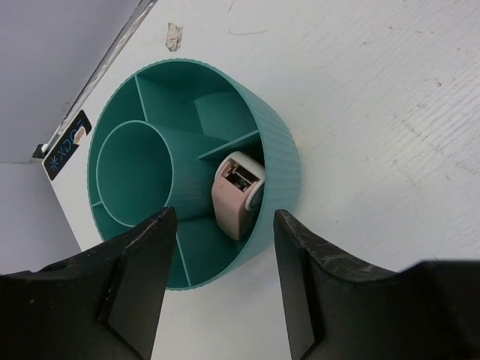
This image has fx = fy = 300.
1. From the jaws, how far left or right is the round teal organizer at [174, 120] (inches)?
Best guess: 1.6 inches to the left.
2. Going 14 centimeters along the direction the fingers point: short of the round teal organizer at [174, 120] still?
no
